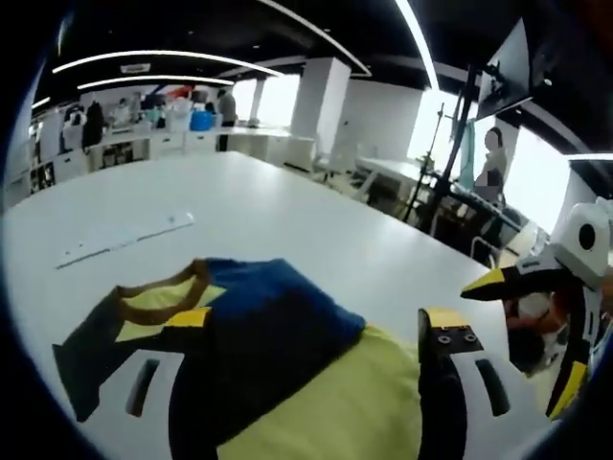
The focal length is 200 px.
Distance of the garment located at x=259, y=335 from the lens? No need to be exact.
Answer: 7 inches
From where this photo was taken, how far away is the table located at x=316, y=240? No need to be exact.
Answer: 14 inches
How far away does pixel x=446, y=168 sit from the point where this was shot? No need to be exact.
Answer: 25 inches
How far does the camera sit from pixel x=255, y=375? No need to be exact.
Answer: 5 inches
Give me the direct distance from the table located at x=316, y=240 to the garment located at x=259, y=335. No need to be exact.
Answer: 8 inches
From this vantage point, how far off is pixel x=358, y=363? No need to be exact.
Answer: 6 inches
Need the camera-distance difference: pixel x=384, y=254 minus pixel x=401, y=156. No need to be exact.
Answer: -144 inches
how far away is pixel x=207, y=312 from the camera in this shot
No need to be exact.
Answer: 4 inches
